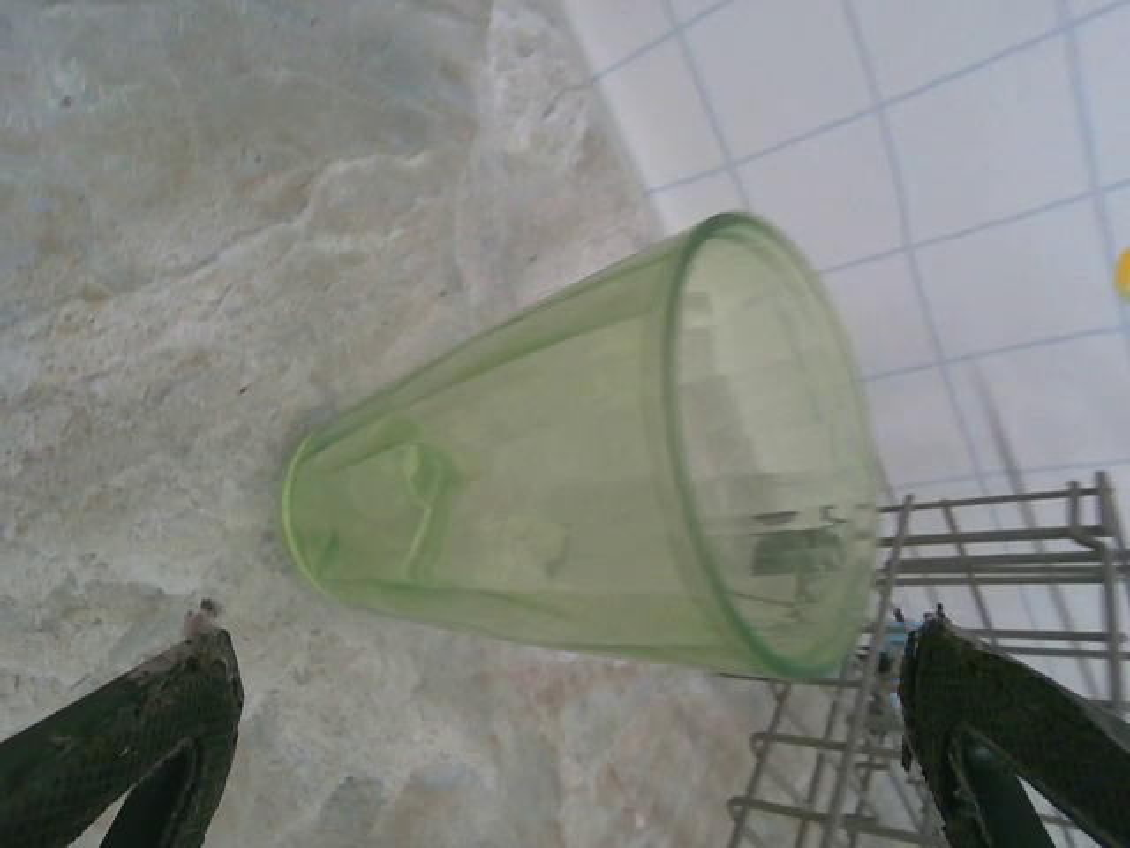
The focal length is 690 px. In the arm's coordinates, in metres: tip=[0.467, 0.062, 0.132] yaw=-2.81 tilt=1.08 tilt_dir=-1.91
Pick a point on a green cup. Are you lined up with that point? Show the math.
Green cup: pixel (583, 467)
Going straight down, the gripper lands at: (200, 650)
Gap right in the image ~ 0.001 m
Gap up in the image ~ 0.028 m
Image right, in the arm's axes = (cos(yaw), sin(yaw)) = (cos(-2.81), sin(-2.81)) = (-0.946, -0.326)
Image up, in the arm's axes = (-sin(yaw), cos(yaw)) = (0.326, -0.946)
Move = gap right * image right + gap up * image up = 0.001 * (-0.946, -0.326) + 0.028 * (0.326, -0.946) = (0.008, -0.027) m
Target = tip + move = (0.467, 0.062) + (0.008, -0.027) = (0.475, 0.035) m
Distance to move = sqrt(0.008**2 + (-0.027)**2) = 0.028 m
Lined up (within 0.02 m)? 0.028 >= 0.02, so no
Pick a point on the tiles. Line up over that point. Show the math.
Tiles: pixel (989, 211)
Going straight down, the gripper lands at: (200, 650)
Gap right in the image ~ 0.274 m
Gap up in the image ~ 0.197 m
Image right, in the arm's axes = (cos(yaw), sin(yaw)) = (cos(-2.81), sin(-2.81)) = (-0.946, -0.326)
Image up, in the arm's axes = (-sin(yaw), cos(yaw)) = (0.326, -0.946)
Move = gap right * image right + gap up * image up = 0.274 * (-0.946, -0.326) + 0.197 * (0.326, -0.946) = (-0.195, -0.276) m
Target = tip + move = (0.467, 0.062) + (-0.195, -0.276) = (0.272, -0.214) m
Distance to move = sqrt((-0.195)**2 + (-0.276)**2) = 0.338 m
Lined up before the move (within 0.02 m)? 0.338 >= 0.02, so no
